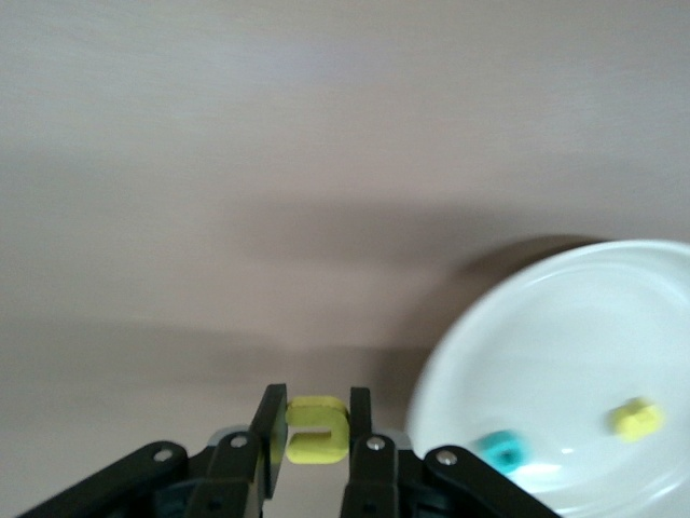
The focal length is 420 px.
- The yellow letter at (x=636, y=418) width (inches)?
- 1.1 inches
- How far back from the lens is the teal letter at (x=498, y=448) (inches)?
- 9.2 inches
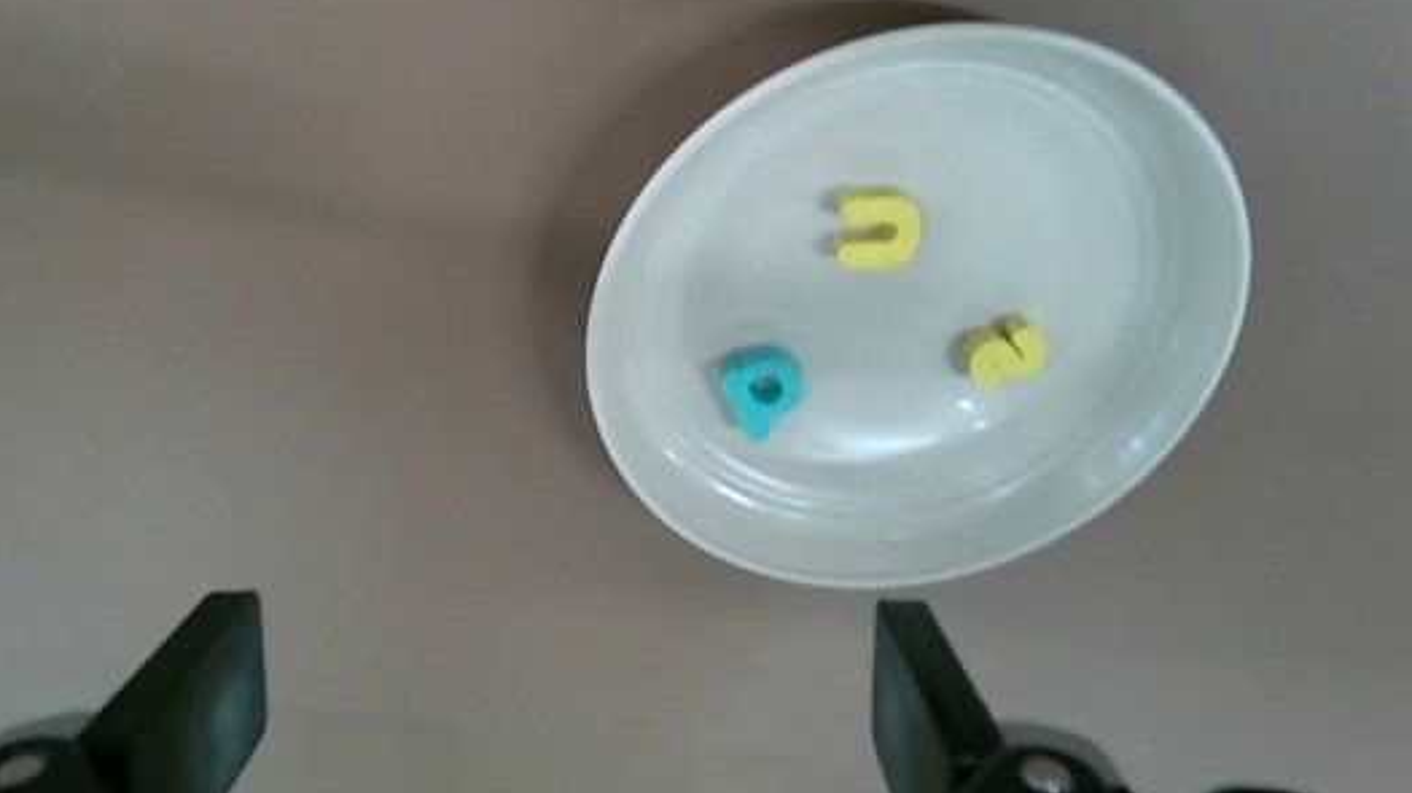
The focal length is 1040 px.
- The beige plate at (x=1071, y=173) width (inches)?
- 7.8 inches
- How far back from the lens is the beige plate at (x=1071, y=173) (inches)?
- 12.1 inches
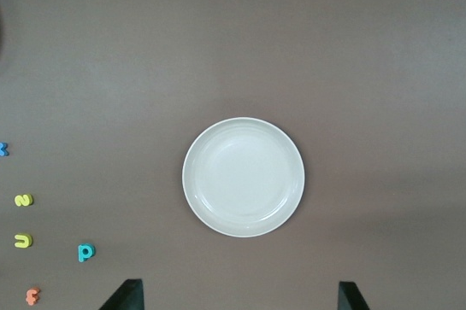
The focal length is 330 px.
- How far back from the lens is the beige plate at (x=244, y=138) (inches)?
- 21.5 inches
